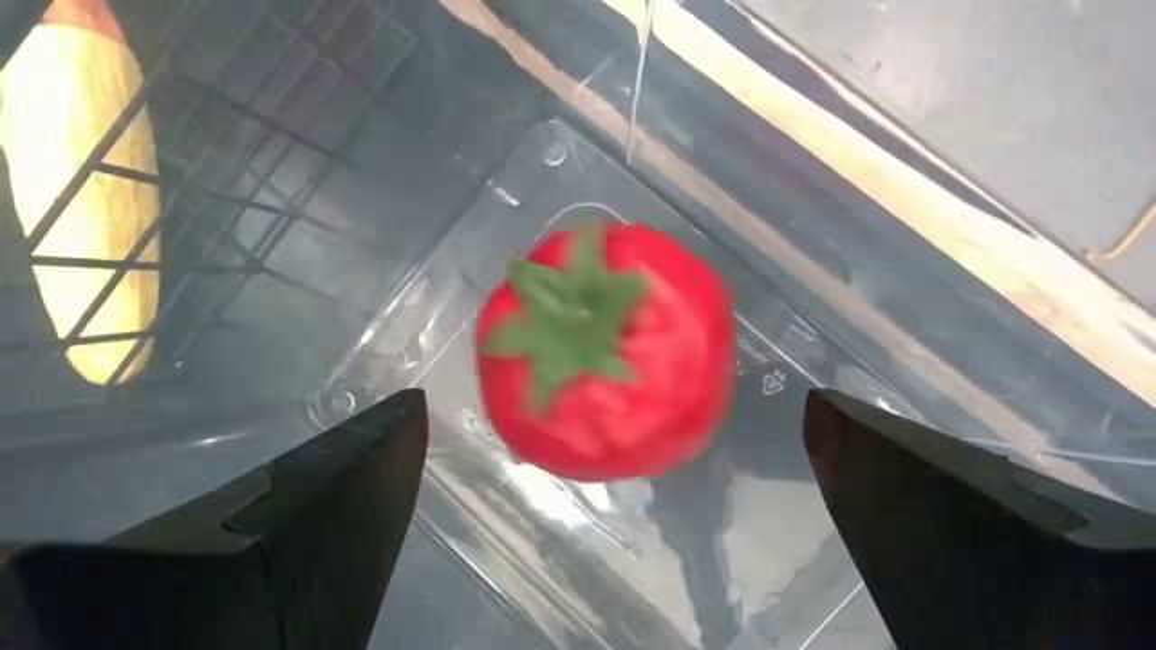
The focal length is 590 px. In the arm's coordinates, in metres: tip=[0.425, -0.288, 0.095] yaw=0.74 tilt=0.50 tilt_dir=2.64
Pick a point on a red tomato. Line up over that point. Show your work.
Red tomato: at (605, 352)
Spot straight below the gripper: (640, 416)
Gap right in the image ≈ -0.008 m
Gap up in the image ≈ 0.014 m
Image right, in the arm's axes = (cos(yaw), sin(yaw)) = (cos(0.74), sin(0.74)) = (0.738, 0.674)
Image up, in the arm's axes = (-sin(yaw), cos(yaw)) = (-0.674, 0.738)
Move = gap right × image right + gap up × image up = -0.008 × (0.738, 0.674) + 0.014 × (-0.674, 0.738) = (-0.015, 0.005) m
Target = tip + move = (0.425, -0.288) + (-0.015, 0.005) = (0.410, -0.283) m
Distance to move = √((-0.015)² + 0.005²) = 0.016 m
Lined up before the move (within 0.02 m)? 0.016 < 0.02, so yes
